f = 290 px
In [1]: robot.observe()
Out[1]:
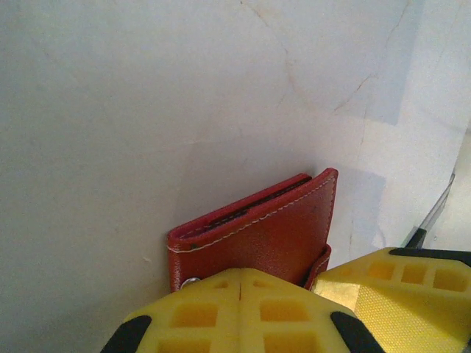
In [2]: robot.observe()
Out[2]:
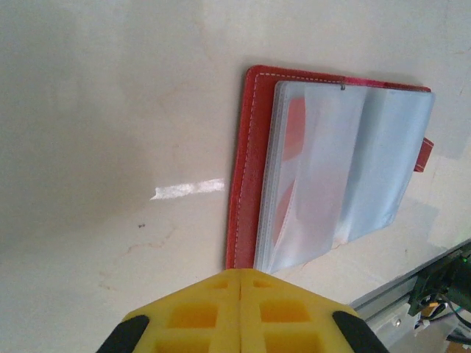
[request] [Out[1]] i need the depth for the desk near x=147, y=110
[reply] Its depth is about 0.062 m.
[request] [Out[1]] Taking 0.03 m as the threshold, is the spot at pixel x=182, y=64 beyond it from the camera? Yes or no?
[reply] yes
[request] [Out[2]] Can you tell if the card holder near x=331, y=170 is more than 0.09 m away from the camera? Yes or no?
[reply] yes
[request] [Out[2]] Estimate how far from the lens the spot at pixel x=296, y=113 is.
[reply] 0.124 m from the camera.
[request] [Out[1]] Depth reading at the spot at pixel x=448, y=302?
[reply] I'd say 0.099 m.
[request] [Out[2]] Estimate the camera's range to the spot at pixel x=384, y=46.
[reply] It's 0.159 m away.
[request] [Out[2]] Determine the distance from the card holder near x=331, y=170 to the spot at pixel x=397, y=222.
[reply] Approximately 0.148 m.
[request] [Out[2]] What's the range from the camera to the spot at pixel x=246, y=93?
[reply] Depth: 0.115 m.
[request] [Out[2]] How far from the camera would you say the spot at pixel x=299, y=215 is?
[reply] 0.150 m from the camera.
